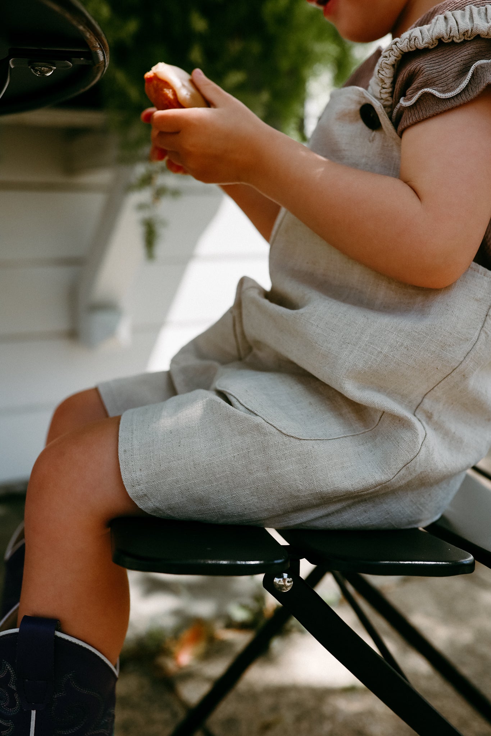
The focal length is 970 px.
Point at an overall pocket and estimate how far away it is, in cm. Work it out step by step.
Location: (296, 403)
Opposite edges: (215, 381), (374, 427)
Size in pixels = √((374 - 215)² + (427 - 381)²) = 166 px
Physical size ≈ 12.0 cm
Distance from the camera = focal length · physical size / size in pixels = 970 · 12.0 / 166 = 70.1 cm
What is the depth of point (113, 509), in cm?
67.4
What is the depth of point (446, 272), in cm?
66.5
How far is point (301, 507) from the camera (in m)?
0.695
